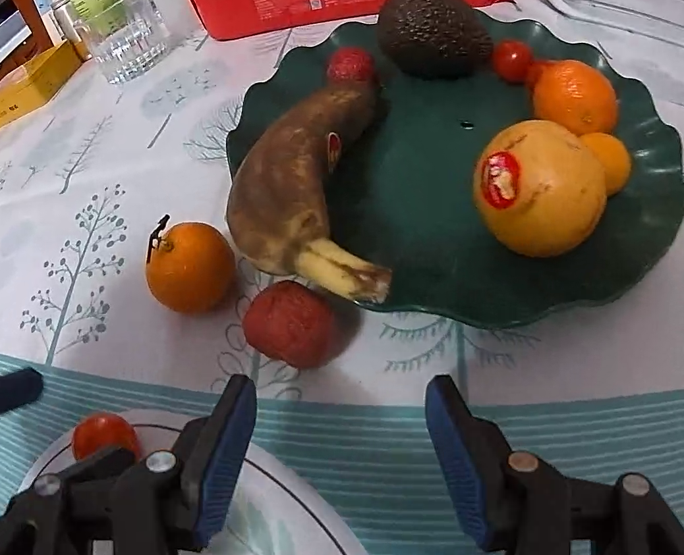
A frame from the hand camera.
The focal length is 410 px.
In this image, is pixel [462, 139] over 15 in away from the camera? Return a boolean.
false
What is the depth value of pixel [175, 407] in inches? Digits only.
6.0
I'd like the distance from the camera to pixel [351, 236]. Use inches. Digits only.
6.8
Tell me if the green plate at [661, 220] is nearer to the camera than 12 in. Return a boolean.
true
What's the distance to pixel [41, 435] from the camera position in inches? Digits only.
6.1
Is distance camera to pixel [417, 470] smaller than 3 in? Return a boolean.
false
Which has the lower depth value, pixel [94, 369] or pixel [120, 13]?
pixel [94, 369]
